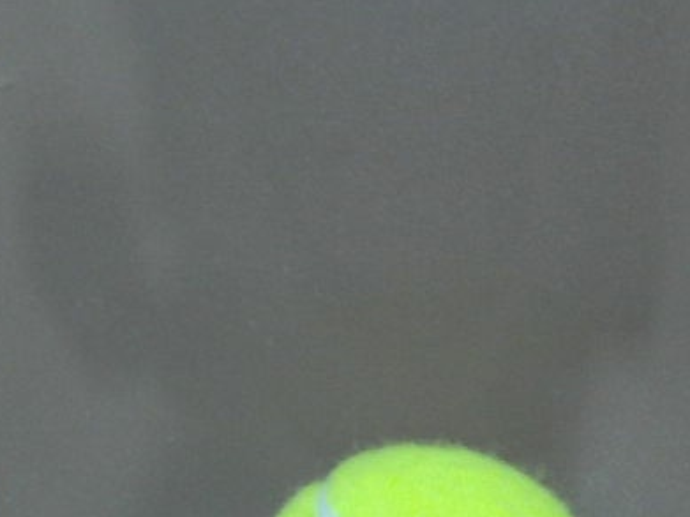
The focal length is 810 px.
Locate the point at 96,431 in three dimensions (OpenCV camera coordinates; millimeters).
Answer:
(-62, 43, 206)

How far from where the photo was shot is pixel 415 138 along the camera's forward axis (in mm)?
188

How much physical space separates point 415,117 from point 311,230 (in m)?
0.04

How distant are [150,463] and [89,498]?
0.061 ft

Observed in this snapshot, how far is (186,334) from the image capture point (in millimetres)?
200

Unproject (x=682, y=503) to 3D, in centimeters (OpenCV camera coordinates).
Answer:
(8.2, 5.9, 20.1)

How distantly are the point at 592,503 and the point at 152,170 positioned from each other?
0.13m

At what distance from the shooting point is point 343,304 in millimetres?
196

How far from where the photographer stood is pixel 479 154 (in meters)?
0.19

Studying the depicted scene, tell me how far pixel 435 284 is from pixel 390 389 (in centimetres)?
2.8

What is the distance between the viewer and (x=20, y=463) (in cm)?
20.8

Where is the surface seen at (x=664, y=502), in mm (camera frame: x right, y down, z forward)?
(78, 59, 201)

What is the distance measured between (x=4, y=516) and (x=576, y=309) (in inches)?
5.97

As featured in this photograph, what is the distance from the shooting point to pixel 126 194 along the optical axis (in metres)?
0.20

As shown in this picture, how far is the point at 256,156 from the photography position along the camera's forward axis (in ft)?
0.63

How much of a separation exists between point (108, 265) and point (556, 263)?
4.22 inches

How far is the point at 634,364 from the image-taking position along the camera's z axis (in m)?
0.20

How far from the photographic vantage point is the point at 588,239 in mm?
190
